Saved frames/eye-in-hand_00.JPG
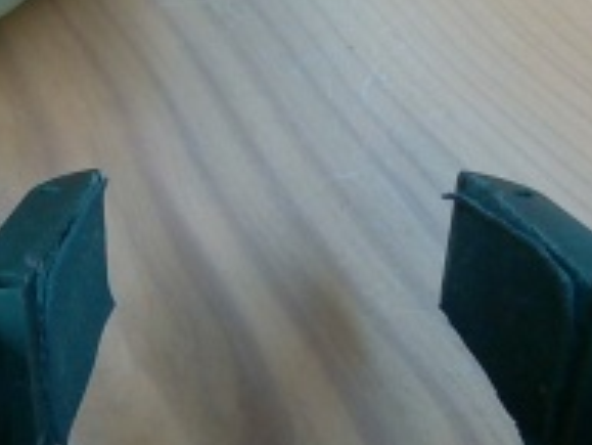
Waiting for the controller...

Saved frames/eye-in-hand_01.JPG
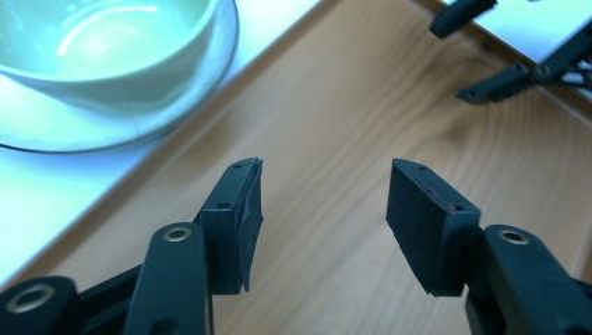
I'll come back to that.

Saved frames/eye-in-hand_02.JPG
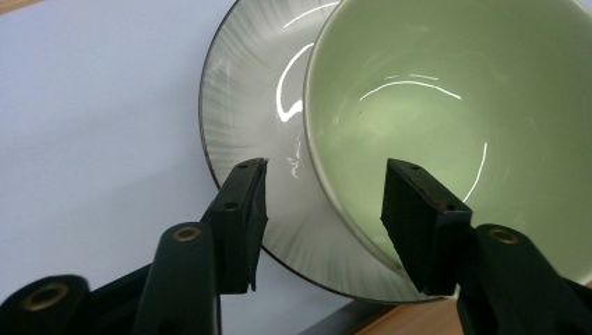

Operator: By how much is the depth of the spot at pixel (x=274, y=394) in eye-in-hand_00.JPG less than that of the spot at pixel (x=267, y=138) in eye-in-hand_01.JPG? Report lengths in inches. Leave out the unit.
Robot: 3.0
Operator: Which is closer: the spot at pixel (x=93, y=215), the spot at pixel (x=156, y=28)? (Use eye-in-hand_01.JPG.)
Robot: spot at pixel (x=93, y=215)
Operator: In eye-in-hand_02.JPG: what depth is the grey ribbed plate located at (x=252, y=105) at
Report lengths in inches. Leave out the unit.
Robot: 6.3
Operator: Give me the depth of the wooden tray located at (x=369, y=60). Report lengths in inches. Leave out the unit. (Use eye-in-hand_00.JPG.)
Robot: 5.6
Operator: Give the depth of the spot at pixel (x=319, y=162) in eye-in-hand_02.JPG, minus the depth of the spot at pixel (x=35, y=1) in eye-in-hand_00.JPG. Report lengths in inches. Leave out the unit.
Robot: -1.5
